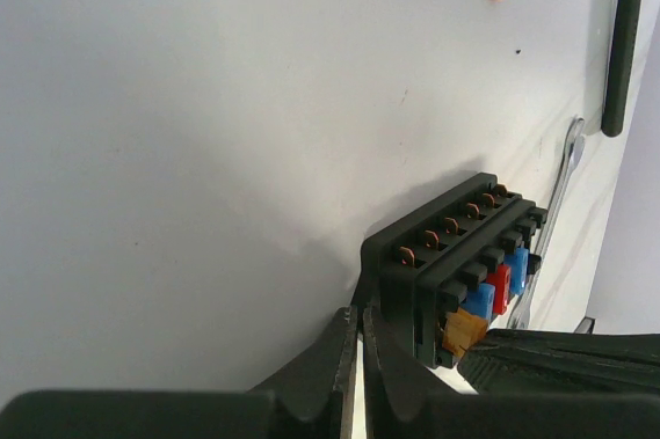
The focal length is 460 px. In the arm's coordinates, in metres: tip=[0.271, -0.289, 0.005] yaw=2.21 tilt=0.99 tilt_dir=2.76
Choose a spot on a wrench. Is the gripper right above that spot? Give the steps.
Wrench: at (575, 139)
Going straight down, the gripper lands at: (339, 311)
Error right in the image: about 0.263 m
Error up in the image: about 0.022 m
Image right, in the arm's axes = (cos(yaw), sin(yaw)) = (cos(2.21), sin(2.21)) = (-0.597, 0.803)
Image up, in the arm's axes = (-sin(yaw), cos(yaw)) = (-0.803, -0.597)
Move = error right * image right + error up * image up = 0.263 * (-0.597, 0.803) + 0.022 * (-0.803, -0.597) = (-0.175, 0.198) m
Goal = tip + move = (0.271, -0.289) + (-0.175, 0.198) = (0.096, -0.091) m
Distance to move = sqrt((-0.175)^2 + 0.198^2) = 0.264 m
Lined up (within 0.02 m)? 0.264 >= 0.02, so no
